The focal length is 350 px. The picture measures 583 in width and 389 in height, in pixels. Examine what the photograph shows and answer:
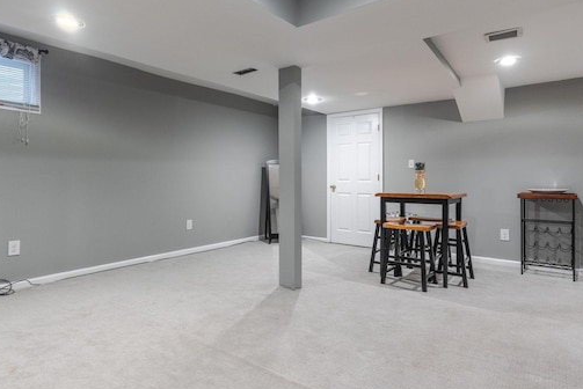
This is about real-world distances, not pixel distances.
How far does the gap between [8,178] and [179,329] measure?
216 cm

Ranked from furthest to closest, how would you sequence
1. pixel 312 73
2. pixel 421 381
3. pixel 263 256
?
pixel 263 256 → pixel 312 73 → pixel 421 381

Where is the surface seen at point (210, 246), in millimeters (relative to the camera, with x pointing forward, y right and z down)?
(4861, -1140, 718)

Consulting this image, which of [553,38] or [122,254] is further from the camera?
[122,254]

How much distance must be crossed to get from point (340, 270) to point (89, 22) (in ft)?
10.4

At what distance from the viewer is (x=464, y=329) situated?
238cm

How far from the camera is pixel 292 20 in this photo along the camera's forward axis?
2.31m

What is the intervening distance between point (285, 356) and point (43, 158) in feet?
9.53

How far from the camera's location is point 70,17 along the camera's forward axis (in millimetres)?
2197

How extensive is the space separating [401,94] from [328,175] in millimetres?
1791

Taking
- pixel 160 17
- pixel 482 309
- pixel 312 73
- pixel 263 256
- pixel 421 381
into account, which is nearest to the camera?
pixel 421 381

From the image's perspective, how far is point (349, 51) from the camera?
9.19ft

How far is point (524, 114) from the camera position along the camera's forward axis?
4.07m

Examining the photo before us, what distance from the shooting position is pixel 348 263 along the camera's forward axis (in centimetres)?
420

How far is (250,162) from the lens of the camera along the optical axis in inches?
216

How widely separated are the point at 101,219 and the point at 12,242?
2.64 ft

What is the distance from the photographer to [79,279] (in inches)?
133

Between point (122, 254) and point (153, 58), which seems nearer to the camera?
point (153, 58)

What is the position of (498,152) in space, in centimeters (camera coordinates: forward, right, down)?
(424, 247, -51)

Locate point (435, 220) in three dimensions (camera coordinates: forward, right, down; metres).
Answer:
(3.80, 1.53, 0.28)

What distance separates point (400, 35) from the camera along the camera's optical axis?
2.46m

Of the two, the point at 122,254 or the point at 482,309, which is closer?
the point at 482,309

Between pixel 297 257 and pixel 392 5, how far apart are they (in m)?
2.09
